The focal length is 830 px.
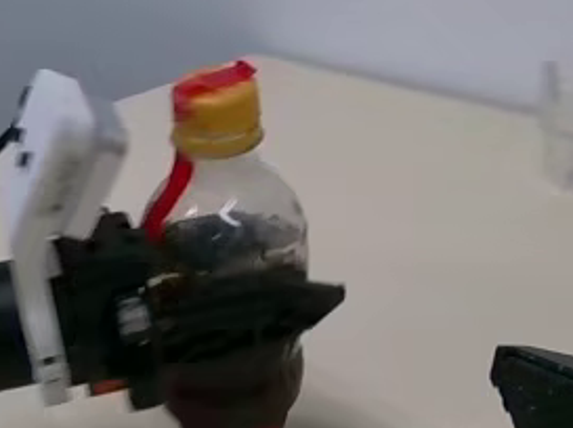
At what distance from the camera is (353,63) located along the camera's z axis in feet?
2.694

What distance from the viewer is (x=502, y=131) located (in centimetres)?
69.3

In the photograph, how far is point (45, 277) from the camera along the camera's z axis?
26.5cm

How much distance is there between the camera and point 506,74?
2.368 ft

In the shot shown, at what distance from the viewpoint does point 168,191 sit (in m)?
0.291

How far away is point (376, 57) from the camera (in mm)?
804

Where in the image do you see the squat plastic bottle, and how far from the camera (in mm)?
(242, 238), 290 mm

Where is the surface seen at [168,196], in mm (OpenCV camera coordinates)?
(-42, -6, 291)

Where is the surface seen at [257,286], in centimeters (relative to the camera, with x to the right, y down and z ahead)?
(-1.1, 2.5, 29.1)

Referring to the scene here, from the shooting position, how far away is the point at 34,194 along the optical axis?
248 mm

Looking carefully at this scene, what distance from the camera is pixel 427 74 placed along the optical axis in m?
0.775
